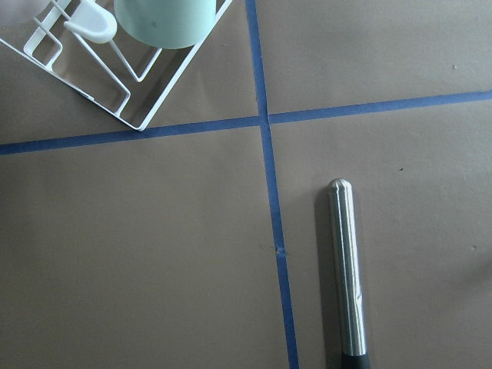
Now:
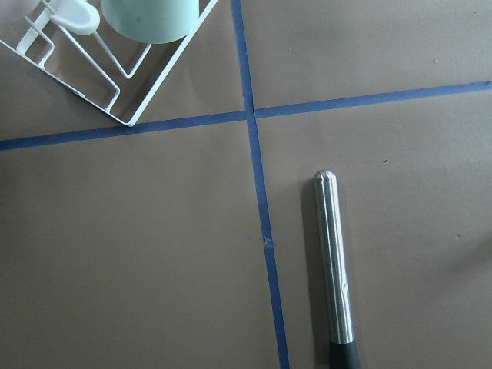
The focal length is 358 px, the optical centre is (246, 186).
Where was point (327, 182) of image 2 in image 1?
[343, 191]
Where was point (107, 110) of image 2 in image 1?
[117, 114]
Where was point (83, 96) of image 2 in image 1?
[92, 99]
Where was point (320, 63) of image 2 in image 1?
[337, 68]
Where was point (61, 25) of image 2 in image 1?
[75, 32]
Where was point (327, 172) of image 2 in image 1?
[343, 181]
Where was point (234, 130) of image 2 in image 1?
[247, 136]
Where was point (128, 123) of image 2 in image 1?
[139, 127]
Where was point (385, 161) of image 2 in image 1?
[401, 169]
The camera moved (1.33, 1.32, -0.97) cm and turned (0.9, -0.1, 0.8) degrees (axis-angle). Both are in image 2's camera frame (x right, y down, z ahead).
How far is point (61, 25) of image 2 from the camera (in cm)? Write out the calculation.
Same point in image 1: (75, 32)
Lens distortion: small
Corrected for the turn = (75, 32) rotated by (-0.9, 0.1, -0.8) degrees = (75, 41)
Shift in y = 41 - 25 = 16 px
Pixels from centre = 41 - 186 = -145 px
Depth = (focal length × move down - pixels from centre × move ahead) / shift = (358 × 1.32 - (-145) × (-0.97)) / 16 = (472.56 - 140.65) / 16 = 331.91 / 16 = 20.7 cm
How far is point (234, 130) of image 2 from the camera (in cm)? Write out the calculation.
Same point in image 1: (247, 136)
Lens distortion: small
Corrected for the turn = (247, 136) rotated by (-0.9, 0.1, -0.8) degrees = (247, 142)
Shift in x = 247 - 234 = 13 px
Pixels from centre = 247 - 246 = 1 px
Depth = (focal length × move right - pixels from centre × move ahead) / shift = (358 × 1.33 - 1 × (-0.97)) / 13 = (476.14 - (-0.97)) / 13 = 477.11 / 13 = 36.7 cm
